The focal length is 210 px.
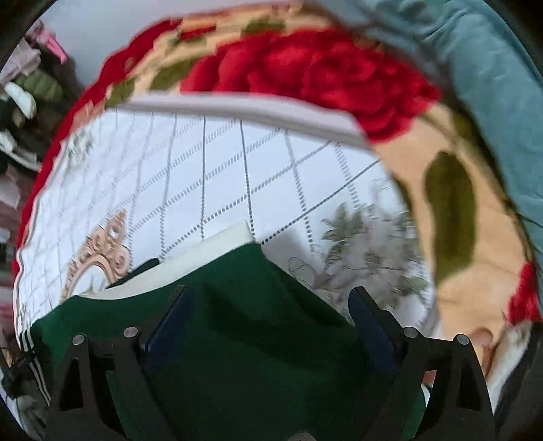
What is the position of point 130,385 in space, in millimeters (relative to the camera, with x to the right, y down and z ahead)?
(-38, 42, 36)

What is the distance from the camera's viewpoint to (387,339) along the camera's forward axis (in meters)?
0.062

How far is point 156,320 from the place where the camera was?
7.2cm

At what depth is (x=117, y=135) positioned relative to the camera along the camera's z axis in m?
0.237

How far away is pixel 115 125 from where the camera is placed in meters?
0.246

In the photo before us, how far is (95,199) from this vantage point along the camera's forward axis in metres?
0.209

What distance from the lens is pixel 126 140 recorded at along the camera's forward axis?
22.9 cm

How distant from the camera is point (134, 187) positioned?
0.660ft

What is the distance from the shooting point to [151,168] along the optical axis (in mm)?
204

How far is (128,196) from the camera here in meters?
0.199
